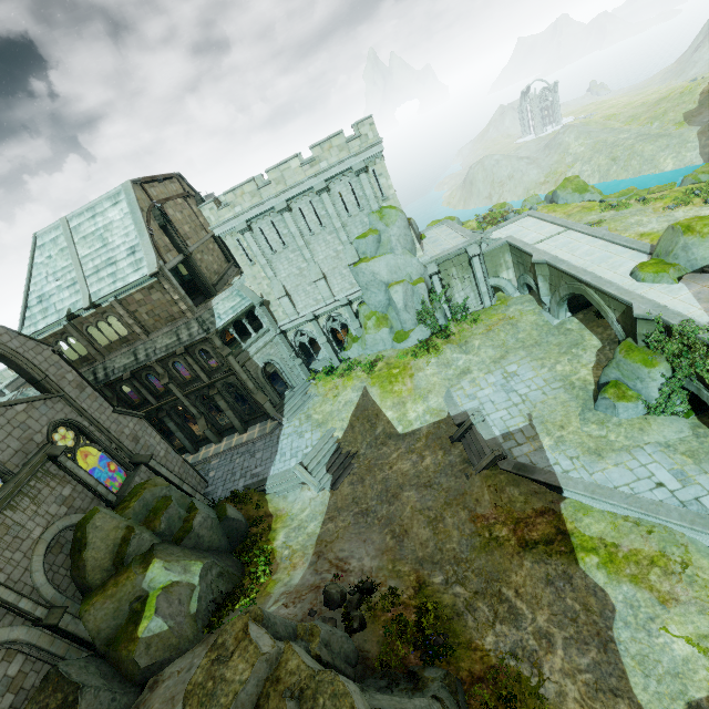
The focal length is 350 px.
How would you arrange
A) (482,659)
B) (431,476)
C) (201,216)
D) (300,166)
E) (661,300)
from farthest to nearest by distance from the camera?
(201,216)
(300,166)
(431,476)
(661,300)
(482,659)

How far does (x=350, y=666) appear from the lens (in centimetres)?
1340

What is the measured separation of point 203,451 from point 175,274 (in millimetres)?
23324

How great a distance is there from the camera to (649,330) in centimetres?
1638

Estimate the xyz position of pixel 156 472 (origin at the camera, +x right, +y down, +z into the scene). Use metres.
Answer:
(-12.81, 7.64, 22.97)

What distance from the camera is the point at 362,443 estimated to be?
82.6 ft

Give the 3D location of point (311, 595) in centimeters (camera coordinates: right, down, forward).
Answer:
(-203, 1145, 1684)

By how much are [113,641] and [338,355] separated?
23259 mm

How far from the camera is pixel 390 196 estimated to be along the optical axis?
87.8 feet

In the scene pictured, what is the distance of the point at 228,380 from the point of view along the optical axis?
95.2ft

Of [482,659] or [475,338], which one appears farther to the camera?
[475,338]

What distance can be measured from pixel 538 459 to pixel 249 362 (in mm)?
21906

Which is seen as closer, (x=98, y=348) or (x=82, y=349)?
(x=98, y=348)

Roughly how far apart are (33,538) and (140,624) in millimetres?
6282

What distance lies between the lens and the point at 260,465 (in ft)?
88.4

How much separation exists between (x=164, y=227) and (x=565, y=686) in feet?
114

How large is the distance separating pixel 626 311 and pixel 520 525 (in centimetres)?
1183

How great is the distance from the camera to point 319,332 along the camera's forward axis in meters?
31.3

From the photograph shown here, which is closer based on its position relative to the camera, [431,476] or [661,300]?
[661,300]

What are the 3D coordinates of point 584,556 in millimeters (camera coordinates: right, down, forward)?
(9610, 8452, 14820)

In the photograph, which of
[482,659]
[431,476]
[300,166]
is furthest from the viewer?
[300,166]

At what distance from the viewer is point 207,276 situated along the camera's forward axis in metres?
31.5

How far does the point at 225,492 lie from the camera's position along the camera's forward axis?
1033 inches
